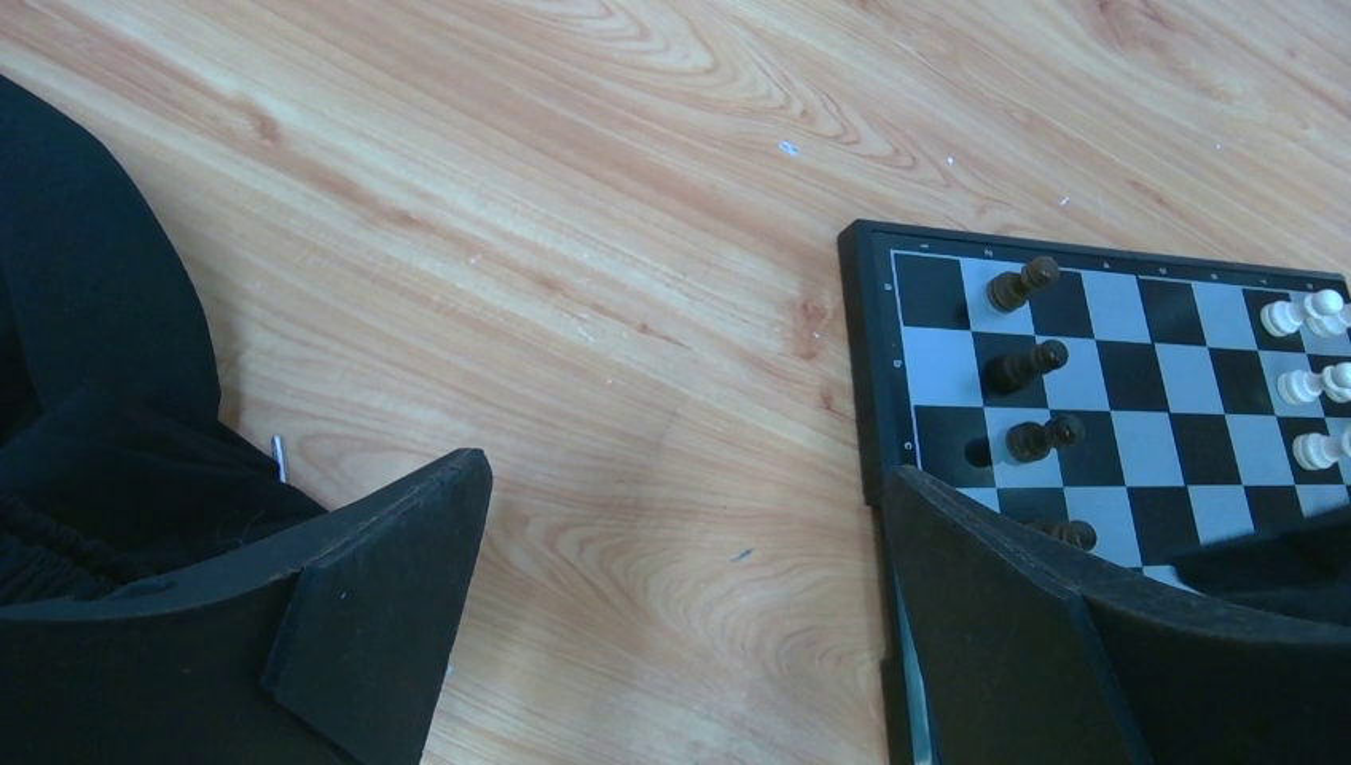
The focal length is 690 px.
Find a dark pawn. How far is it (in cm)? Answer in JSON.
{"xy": [1010, 287], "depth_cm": 27.3}
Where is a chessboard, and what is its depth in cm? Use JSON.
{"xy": [1179, 474], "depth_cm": 28.5}
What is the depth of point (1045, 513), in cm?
26.2
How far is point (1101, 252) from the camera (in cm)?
30.8
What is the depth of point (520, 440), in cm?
23.3
